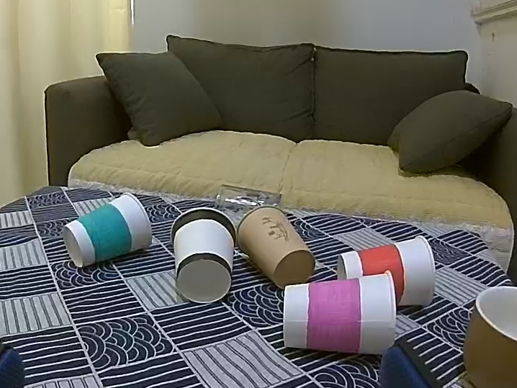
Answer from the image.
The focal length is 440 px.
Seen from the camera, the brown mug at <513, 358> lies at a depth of 0.256 m.
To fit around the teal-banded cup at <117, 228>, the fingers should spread 0.062 m.
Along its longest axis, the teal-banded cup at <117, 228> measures 0.105 m.
